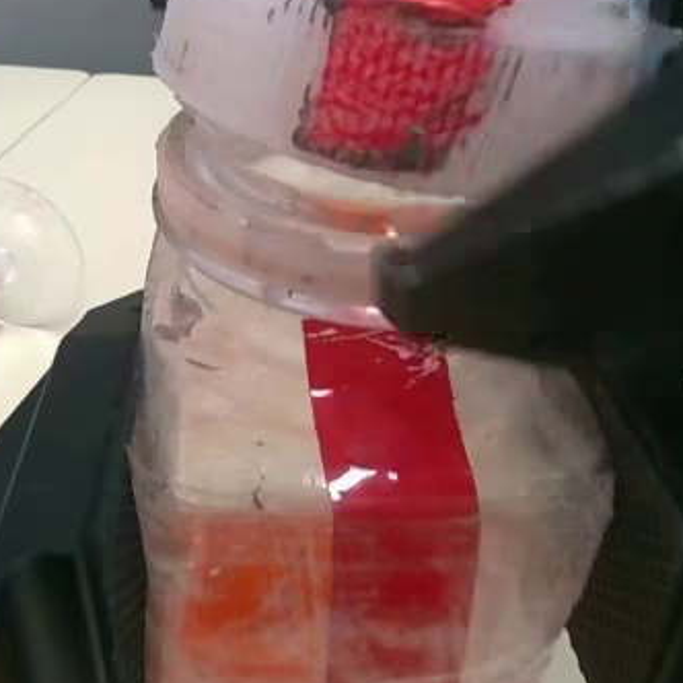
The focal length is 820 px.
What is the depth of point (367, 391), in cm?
6.5
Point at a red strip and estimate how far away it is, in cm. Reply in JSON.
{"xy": [398, 468], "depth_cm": 6.2}
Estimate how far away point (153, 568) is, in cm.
6.5
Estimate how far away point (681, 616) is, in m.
0.059
